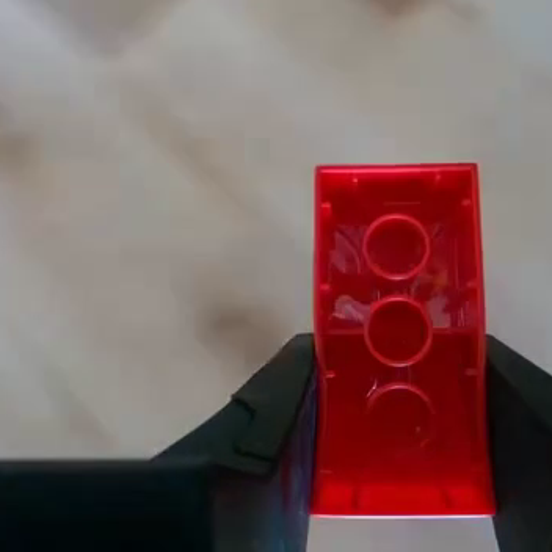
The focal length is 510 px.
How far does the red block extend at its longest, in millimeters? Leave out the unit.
62
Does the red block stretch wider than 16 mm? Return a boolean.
True
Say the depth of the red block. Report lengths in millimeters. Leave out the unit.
93
